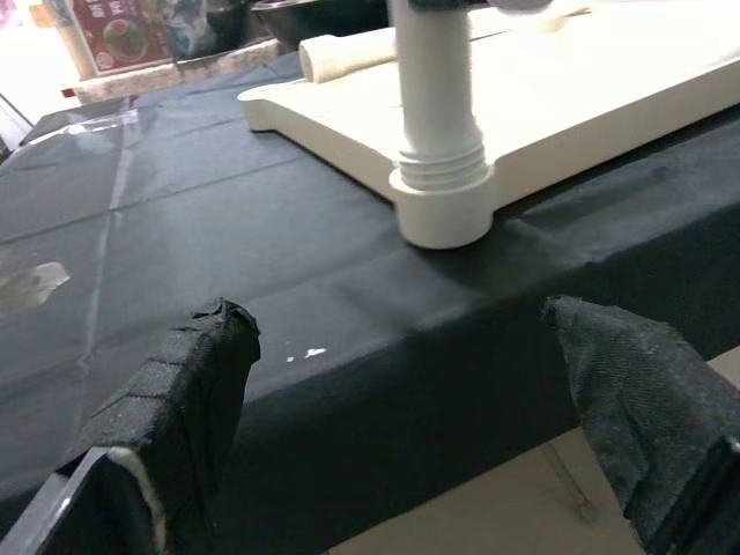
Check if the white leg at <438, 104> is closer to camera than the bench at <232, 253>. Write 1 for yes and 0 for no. 1
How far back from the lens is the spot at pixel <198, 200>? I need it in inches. About 14.8 in.
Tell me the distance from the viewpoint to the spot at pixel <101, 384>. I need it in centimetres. About 20.8 cm.
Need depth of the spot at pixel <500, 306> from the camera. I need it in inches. About 8.1 in.
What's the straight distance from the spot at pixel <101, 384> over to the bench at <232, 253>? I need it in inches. About 4.3 in.
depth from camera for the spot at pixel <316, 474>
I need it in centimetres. About 19.2 cm.
